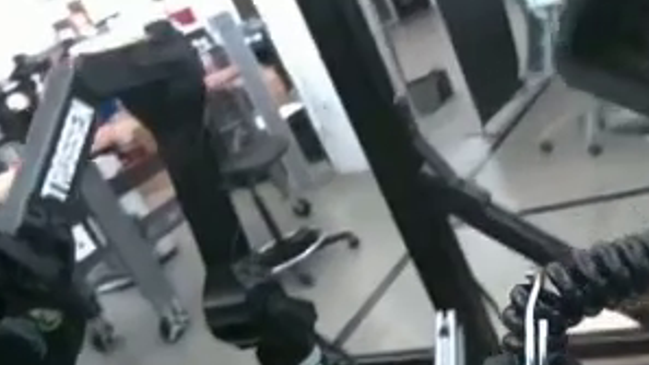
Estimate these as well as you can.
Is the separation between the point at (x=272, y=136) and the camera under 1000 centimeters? Yes.
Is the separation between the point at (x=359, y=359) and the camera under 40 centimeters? No.
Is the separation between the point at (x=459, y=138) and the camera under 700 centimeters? Yes.
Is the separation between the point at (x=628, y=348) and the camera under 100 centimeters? Yes.
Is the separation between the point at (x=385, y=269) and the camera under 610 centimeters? Yes.
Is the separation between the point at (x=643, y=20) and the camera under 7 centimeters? No.
